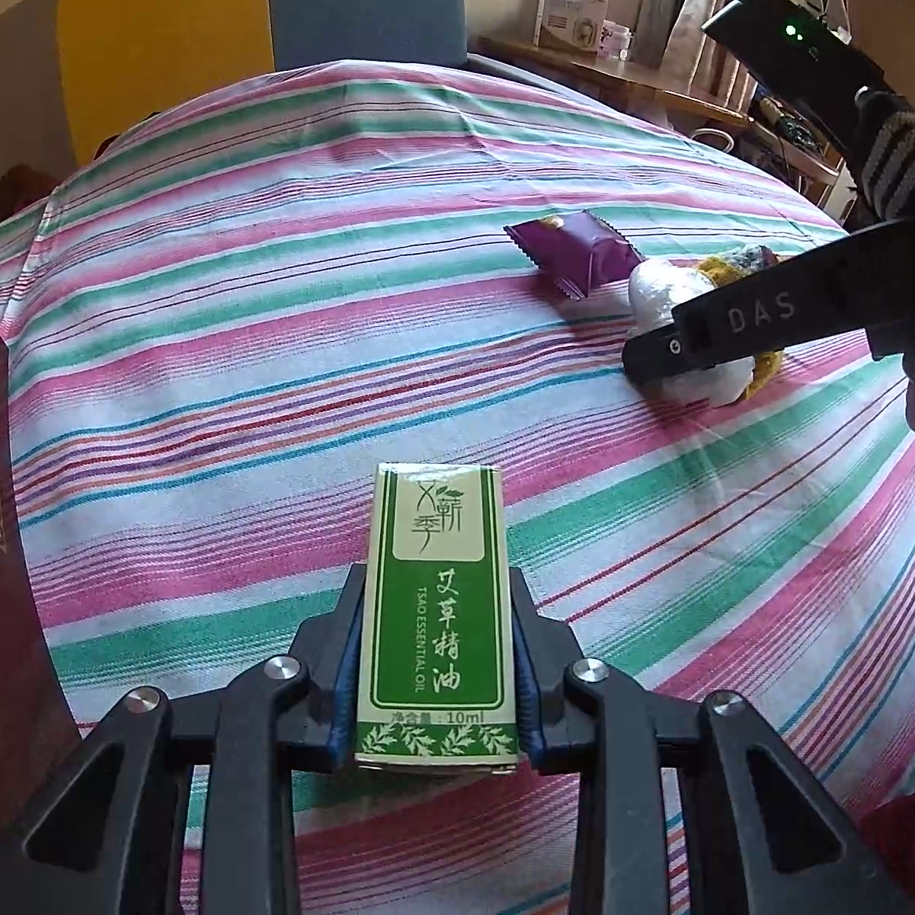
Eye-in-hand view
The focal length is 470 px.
Input: Before I do anything, I need to know how wide the green-and-white carton seen at <434, 699> is. (in mm) Roughly is fine. Write numbers in words.
Output: Twenty-nine millimetres
Input: The green-and-white carton seen at <434, 699> is how far from the camera in mm? Roughly is fine. Write numbers in words.
Output: Seventy-nine millimetres
